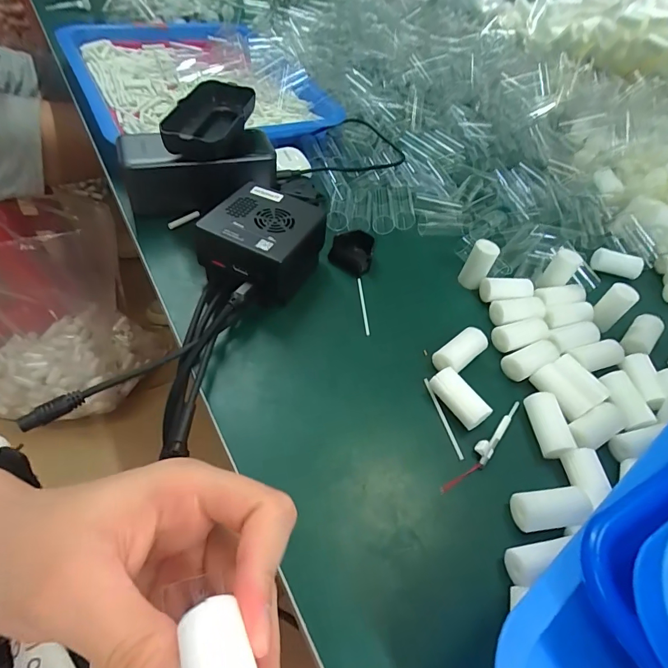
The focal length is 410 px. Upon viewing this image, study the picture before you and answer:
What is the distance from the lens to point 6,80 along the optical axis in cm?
77.2

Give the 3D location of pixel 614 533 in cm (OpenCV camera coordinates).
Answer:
(12.5, 8.9, 18.3)

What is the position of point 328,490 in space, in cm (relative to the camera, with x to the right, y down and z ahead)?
(-0.3, 9.4, 24.9)

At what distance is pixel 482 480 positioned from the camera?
0.252m

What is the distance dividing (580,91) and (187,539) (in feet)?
2.056

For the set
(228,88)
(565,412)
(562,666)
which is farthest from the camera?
(228,88)

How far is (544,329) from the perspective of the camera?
32.4 centimetres

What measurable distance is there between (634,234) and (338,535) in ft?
1.437

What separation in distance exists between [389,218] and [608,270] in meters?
0.219

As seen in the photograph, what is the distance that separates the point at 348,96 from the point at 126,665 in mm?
608

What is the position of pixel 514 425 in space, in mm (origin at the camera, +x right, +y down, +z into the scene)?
(122, 62, 278)

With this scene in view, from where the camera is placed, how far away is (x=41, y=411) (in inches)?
9.21

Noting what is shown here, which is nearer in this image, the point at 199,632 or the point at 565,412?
the point at 199,632

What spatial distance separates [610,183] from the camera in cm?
46.1

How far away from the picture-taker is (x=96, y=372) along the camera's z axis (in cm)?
92.0

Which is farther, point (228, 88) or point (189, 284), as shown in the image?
point (228, 88)

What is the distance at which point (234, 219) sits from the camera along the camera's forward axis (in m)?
0.303

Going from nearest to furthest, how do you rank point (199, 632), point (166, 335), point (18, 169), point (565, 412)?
1. point (199, 632)
2. point (565, 412)
3. point (18, 169)
4. point (166, 335)

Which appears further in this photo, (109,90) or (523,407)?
(109,90)

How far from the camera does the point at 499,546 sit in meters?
0.229

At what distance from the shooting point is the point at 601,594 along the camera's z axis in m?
0.171

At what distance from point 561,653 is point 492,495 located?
0.261 feet

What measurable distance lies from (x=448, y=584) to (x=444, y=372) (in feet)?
0.406
